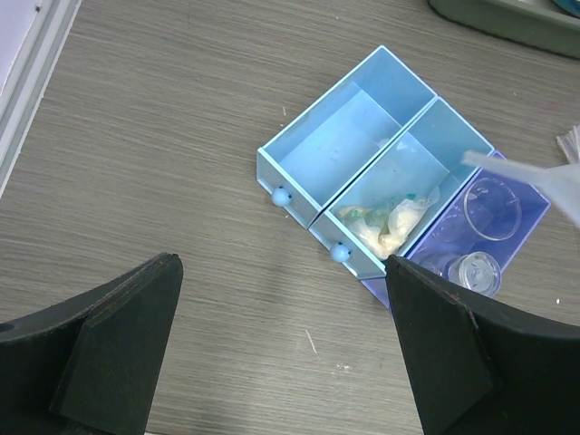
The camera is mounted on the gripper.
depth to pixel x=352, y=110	15.6 inches.
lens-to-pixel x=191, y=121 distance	14.7 inches.
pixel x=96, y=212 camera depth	13.4 inches.
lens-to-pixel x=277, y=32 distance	16.2 inches.
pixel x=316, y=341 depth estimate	13.5 inches.
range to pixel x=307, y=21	16.5 inches.
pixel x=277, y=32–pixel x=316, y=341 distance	13.6 inches.
